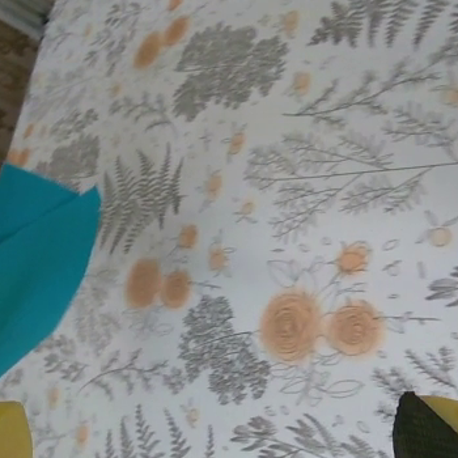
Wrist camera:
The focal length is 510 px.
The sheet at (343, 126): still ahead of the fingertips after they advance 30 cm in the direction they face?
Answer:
no
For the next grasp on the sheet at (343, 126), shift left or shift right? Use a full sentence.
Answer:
The sheet at (343, 126) is positioned to the gripper's right.
